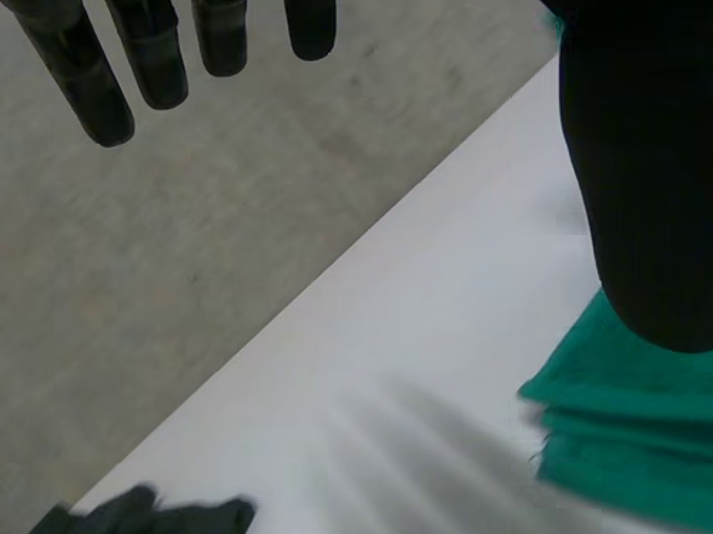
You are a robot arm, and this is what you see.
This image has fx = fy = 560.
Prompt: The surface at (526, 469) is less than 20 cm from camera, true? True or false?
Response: False

